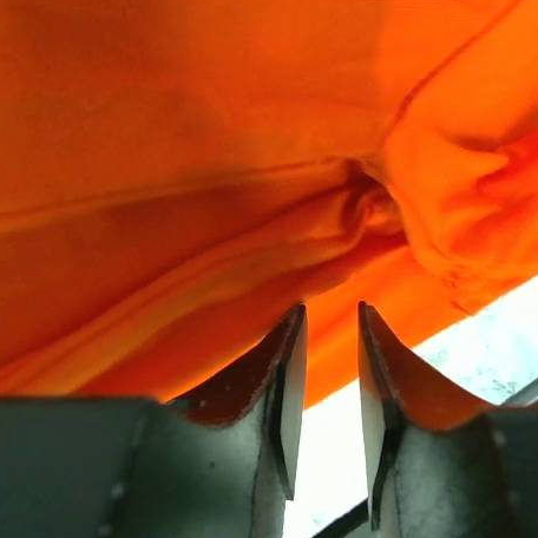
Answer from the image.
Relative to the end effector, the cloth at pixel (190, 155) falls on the left.
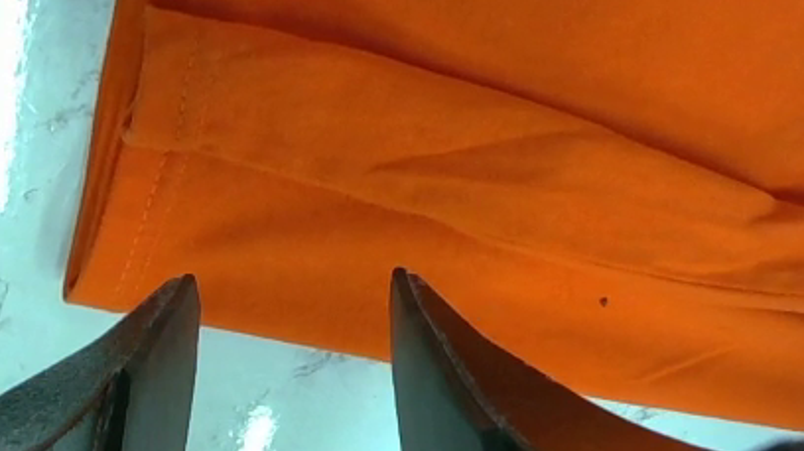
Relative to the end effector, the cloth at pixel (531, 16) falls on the right.
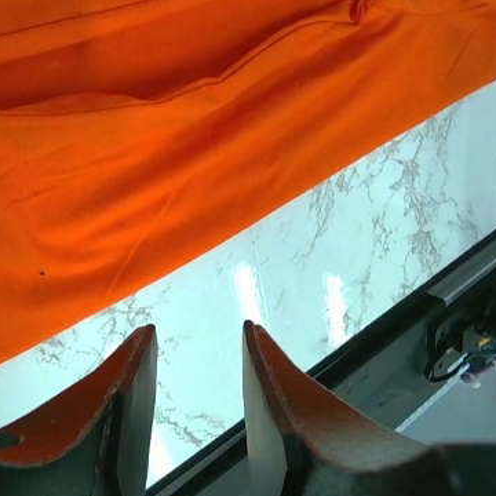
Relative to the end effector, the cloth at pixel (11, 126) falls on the left.
